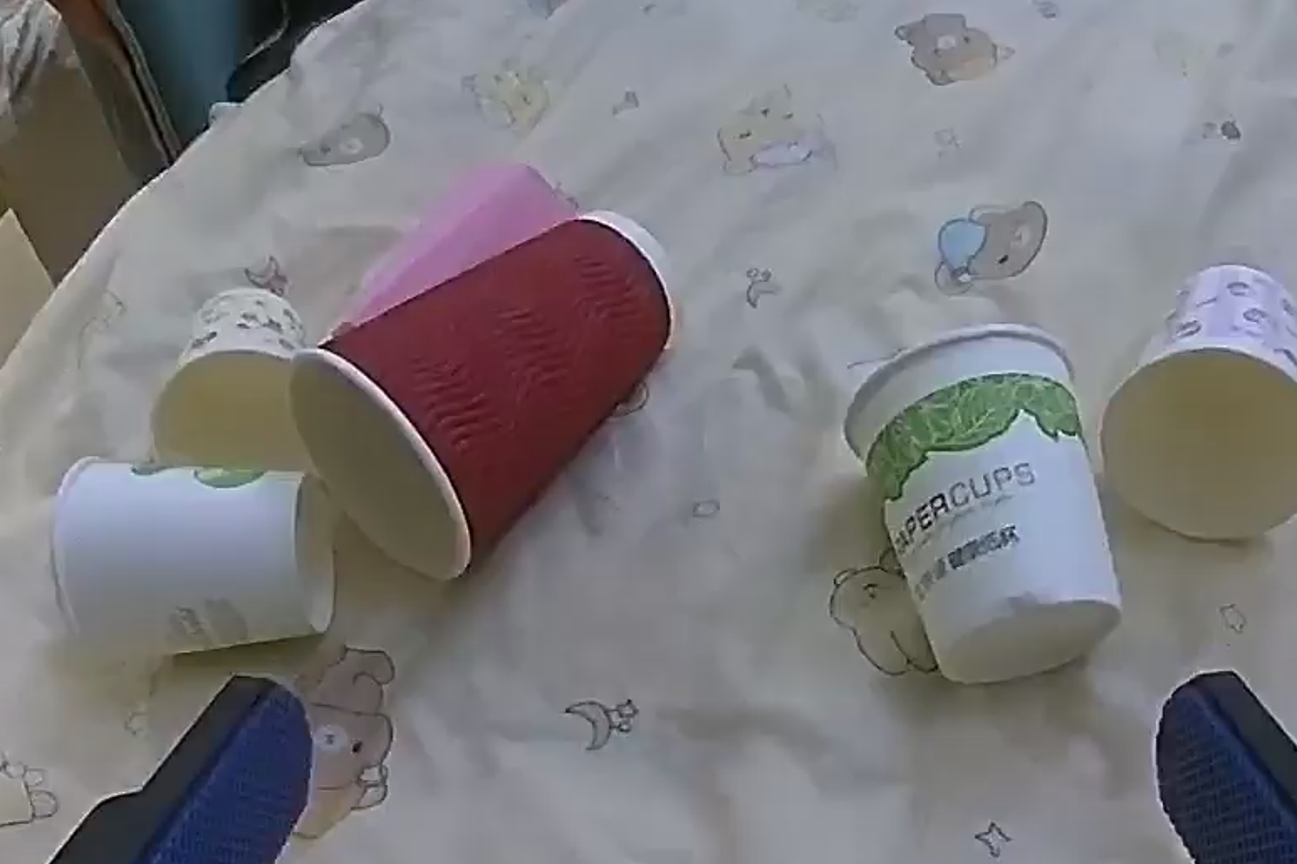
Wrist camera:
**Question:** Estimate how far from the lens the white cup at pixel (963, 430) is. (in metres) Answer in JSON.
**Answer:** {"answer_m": 0.27}

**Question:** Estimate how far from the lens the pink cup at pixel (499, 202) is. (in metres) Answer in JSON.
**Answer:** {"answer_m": 0.39}

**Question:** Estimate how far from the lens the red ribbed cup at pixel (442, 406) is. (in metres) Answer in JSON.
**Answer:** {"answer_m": 0.30}

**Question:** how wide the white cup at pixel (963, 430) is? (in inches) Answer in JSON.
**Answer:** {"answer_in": 2}

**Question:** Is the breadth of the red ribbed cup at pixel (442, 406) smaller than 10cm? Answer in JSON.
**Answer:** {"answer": true}

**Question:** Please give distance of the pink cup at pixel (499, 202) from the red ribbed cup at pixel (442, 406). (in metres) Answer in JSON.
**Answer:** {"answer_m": 0.13}

